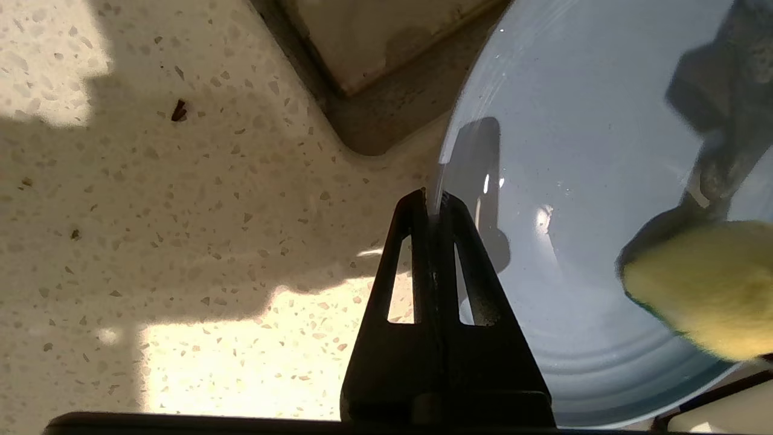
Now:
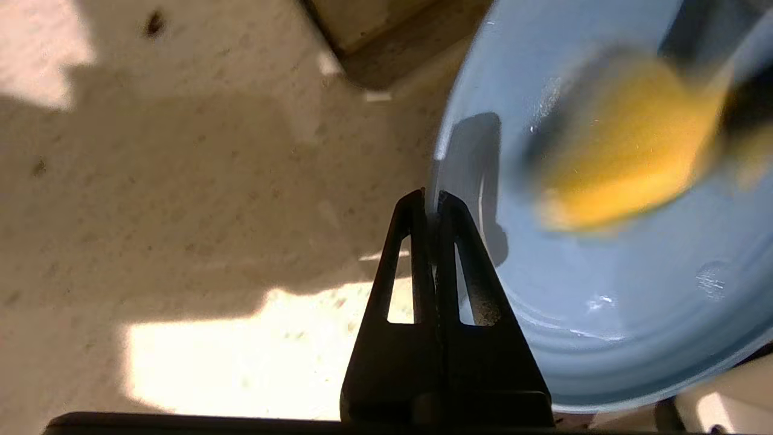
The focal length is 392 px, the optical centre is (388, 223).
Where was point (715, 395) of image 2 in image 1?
[706, 424]
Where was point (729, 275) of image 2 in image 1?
hidden
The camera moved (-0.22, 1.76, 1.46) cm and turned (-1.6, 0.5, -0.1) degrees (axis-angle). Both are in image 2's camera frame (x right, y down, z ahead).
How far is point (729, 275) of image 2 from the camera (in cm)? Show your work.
Match in image 1: hidden, so can't triangulate
Depth by eye ≈ 18.2 cm
